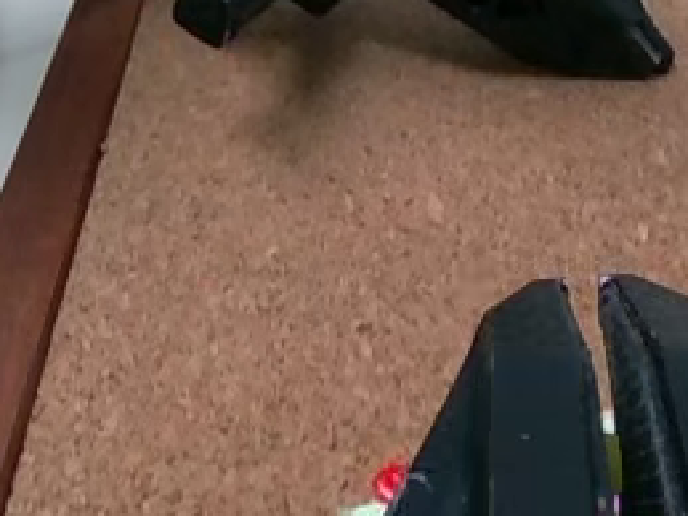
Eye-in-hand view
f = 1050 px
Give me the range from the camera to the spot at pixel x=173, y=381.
The depth is 17.7 centimeters.
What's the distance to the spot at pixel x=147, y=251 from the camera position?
The depth is 20.4 centimeters.
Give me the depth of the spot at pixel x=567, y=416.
About 7.1 centimeters from the camera.
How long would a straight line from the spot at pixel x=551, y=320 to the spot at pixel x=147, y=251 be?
Approximately 13.2 centimeters.
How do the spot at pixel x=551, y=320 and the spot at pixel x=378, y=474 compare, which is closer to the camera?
That's the spot at pixel x=551, y=320.
